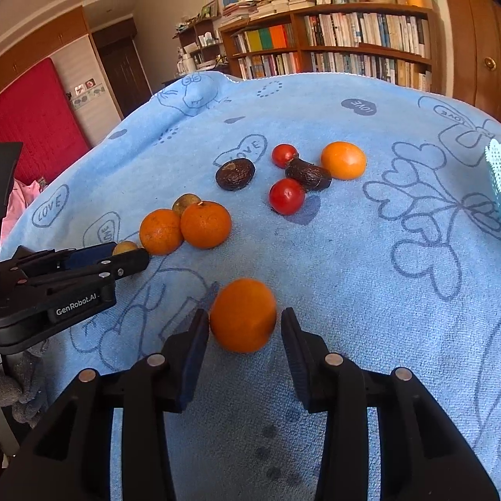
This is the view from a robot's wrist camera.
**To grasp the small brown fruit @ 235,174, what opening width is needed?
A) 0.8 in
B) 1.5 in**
B

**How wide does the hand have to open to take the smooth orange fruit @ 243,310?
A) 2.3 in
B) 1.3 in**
B

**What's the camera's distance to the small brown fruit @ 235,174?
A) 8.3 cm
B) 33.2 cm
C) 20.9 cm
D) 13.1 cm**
C

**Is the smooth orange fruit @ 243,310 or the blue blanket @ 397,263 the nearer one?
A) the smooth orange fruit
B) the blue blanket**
A

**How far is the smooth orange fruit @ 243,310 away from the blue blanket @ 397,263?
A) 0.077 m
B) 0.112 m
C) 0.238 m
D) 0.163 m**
B

